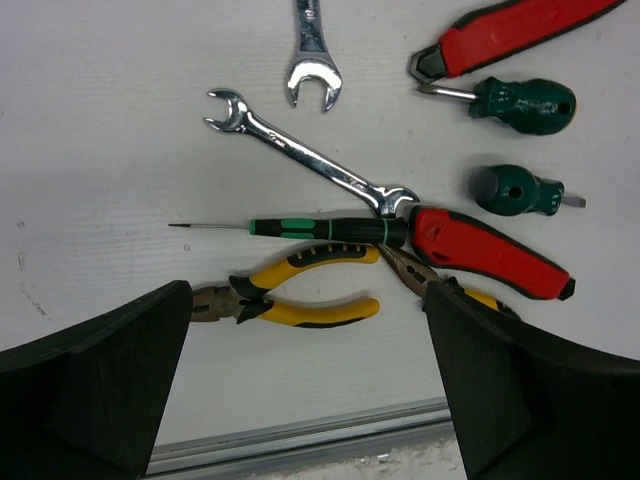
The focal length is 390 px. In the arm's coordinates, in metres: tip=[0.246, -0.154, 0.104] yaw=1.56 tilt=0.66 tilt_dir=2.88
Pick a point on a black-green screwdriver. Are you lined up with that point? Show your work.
Black-green screwdriver: pixel (354, 230)
Going straight down, the gripper lands at: (284, 234)
Error right in the image ≈ 0.043 m
Error up in the image ≈ 0.001 m
Image right, in the arm's axes = (cos(yaw), sin(yaw)) = (cos(1.56), sin(1.56)) = (0.011, 1.000)
Image up, in the arm's axes = (-sin(yaw), cos(yaw)) = (-1.000, 0.011)
Move = error right * image right + error up * image up = 0.043 * (0.011, 1.000) + 0.001 * (-1.000, 0.011) = (-0.001, 0.043) m
Goal = tip + move = (0.246, -0.154) + (-0.001, 0.043) = (0.245, -0.111) m
Length of the move = sqrt((-0.001)^2 + 0.043^2) = 0.043 m
Lined up (within 0.02 m)? 0.043 >= 0.02, so no
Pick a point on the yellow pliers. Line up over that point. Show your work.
Yellow pliers: pixel (241, 300)
Going straight down, the gripper lands at: (284, 234)
Error right in the image ≈ -0.029 m
Error up in the image ≈ -0.043 m
Image right, in the arm's axes = (cos(yaw), sin(yaw)) = (cos(1.56), sin(1.56)) = (0.011, 1.000)
Image up, in the arm's axes = (-sin(yaw), cos(yaw)) = (-1.000, 0.011)
Move = error right * image right + error up * image up = -0.029 * (0.011, 1.000) + (-0.043) * (-1.000, 0.011) = (0.043, -0.029) m
Goal = tip + move = (0.246, -0.154) + (0.043, -0.029) = (0.289, -0.183) m
Length of the move = sqrt(0.043^2 + (-0.029)^2) = 0.052 m
Lined up before moving (within 0.02 m)? 0.052 >= 0.02, so no
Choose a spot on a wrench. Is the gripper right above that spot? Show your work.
Wrench: pixel (383, 199)
Going straight down, the gripper lands at: (284, 234)
Error right in the image ≈ 0.066 m
Error up in the image ≈ 0.018 m
Image right, in the arm's axes = (cos(yaw), sin(yaw)) = (cos(1.56), sin(1.56)) = (0.011, 1.000)
Image up, in the arm's axes = (-sin(yaw), cos(yaw)) = (-1.000, 0.011)
Move = error right * image right + error up * image up = 0.066 * (0.011, 1.000) + 0.018 * (-1.000, 0.011) = (-0.017, 0.066) m
Goal = tip + move = (0.246, -0.154) + (-0.017, 0.066) = (0.229, -0.088) m
Length of the move = sqrt((-0.017)^2 + 0.066^2) = 0.068 m
Lined up (within 0.02 m)? 0.068 >= 0.02, so no
